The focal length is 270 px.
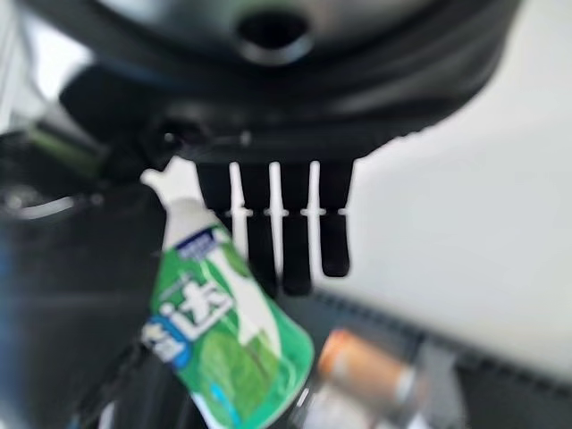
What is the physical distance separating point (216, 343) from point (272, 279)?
0.04 meters

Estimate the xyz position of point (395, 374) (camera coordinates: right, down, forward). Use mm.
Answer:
(153, 207, 371)

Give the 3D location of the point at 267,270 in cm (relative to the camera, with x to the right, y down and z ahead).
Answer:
(-0.8, 2.2, 12.4)

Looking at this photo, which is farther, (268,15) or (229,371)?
(229,371)

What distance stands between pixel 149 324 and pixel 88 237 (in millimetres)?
36

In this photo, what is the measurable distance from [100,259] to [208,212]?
4.1cm

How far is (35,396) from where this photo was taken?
0.06 m

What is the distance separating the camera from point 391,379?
1.194 ft

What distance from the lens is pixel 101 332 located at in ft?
0.21

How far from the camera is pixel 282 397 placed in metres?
0.09

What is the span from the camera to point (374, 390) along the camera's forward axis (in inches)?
13.86

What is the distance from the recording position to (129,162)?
2.63 inches

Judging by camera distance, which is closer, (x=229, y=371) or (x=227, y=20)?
(x=227, y=20)

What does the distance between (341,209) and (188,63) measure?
0.304ft

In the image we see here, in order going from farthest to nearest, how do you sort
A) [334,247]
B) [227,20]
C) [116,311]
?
[334,247] → [116,311] → [227,20]

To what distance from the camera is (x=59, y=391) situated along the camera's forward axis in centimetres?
6.6

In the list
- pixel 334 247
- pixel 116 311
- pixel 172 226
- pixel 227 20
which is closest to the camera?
pixel 227 20

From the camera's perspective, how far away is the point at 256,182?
0.385ft

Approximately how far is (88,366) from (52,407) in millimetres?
17

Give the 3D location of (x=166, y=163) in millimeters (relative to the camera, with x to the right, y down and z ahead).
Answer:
(-32, -17, 74)

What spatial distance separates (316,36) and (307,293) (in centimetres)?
10.3

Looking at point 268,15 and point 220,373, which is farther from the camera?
point 220,373

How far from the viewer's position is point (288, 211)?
0.413 ft
